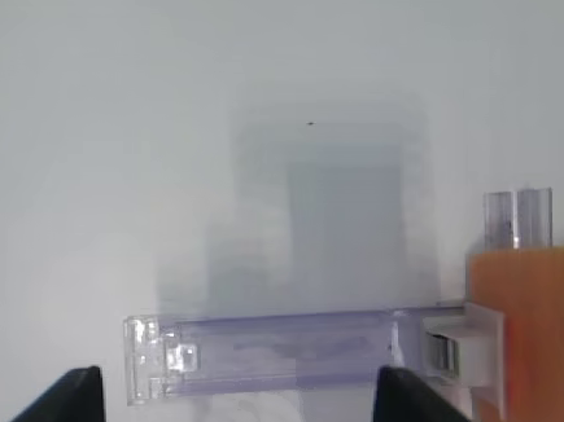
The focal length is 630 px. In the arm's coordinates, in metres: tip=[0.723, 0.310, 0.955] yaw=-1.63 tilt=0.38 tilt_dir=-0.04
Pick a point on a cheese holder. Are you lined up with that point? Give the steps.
Cheese holder: at (272, 354)
Where the gripper would land: (237, 310)
Offset right in the picture ≈ 0.015 m
Offset up in the picture ≈ -0.019 m
Picture right, in the arm's axes = (cos(yaw), sin(yaw)) = (cos(-1.63), sin(-1.63)) = (-0.059, -0.998)
Picture up, in the arm's axes = (-sin(yaw), cos(yaw)) = (0.998, -0.059)
Move = offset right × picture right + offset up × picture up = 0.015 × (-0.059, -0.998) + (-0.019) × (0.998, -0.059) = (-0.020, -0.014) m
New position = tip + move = (0.723, 0.310) + (-0.020, -0.014) = (0.703, 0.296) m
Distance to move = √((-0.020)² + (-0.014)²) = 0.024 m
Lined up (within 0.02 m)? 0.024 ≥ 0.02, so no
